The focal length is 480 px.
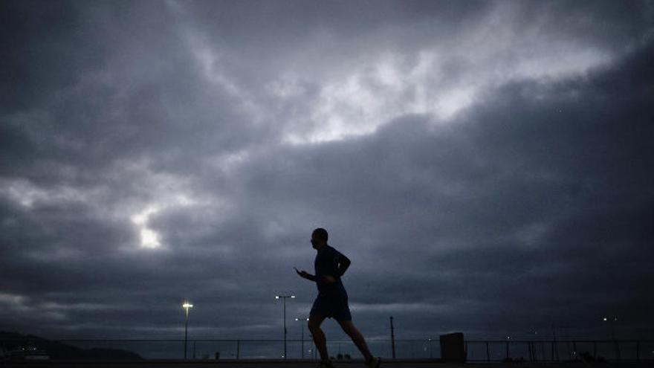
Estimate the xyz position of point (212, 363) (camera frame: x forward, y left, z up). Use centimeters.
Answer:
(1723, 408, -637)

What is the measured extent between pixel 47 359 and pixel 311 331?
27.5m

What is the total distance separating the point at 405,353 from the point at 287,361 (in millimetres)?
13837

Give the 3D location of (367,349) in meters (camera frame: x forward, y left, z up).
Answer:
(5.99, -0.50, -2.05)

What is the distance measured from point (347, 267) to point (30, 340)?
23611 millimetres

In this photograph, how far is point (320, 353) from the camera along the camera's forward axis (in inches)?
245

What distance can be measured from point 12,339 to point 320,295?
24507 millimetres

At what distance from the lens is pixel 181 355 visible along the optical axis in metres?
27.2

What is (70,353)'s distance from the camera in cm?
2658

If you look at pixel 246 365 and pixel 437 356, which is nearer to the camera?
pixel 246 365

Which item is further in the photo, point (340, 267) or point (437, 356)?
point (437, 356)

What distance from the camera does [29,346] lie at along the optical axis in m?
25.3

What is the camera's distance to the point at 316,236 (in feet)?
21.7

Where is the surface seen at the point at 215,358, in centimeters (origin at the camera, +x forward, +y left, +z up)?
(2855, 654, -1028)

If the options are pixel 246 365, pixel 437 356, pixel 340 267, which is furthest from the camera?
pixel 437 356

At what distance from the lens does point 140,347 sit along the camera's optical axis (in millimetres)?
29422

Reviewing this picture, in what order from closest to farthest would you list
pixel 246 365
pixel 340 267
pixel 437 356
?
pixel 340 267
pixel 246 365
pixel 437 356

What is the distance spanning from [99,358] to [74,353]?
88.2 inches

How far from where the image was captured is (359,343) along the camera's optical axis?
604 centimetres

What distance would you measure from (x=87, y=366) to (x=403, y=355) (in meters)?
26.8

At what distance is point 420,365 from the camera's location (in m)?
11.8

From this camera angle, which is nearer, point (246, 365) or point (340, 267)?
point (340, 267)

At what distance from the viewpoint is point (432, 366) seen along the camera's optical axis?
10609 millimetres
